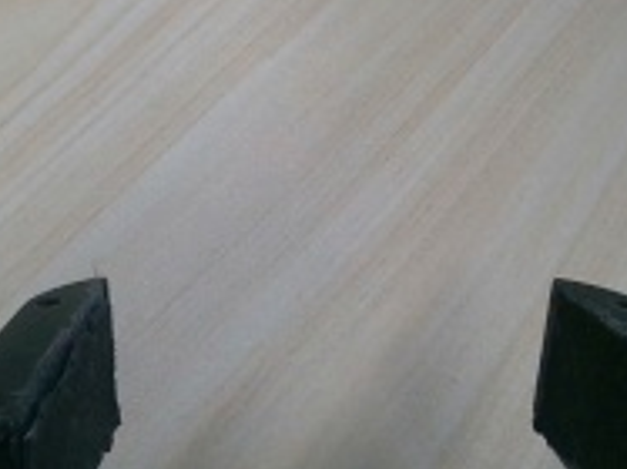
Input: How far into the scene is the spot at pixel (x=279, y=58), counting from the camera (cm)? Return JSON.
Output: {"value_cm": 17.9}
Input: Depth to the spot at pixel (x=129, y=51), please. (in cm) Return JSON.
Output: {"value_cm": 17.4}
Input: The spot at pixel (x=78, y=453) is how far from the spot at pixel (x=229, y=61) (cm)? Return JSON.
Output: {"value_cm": 11.7}
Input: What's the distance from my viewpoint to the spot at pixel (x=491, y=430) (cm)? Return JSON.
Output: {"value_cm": 13.6}
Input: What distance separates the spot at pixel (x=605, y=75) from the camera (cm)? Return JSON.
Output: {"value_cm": 18.8}
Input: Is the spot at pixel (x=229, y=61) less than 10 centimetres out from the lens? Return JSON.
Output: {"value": false}
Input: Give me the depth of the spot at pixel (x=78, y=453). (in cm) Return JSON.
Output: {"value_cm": 8.0}
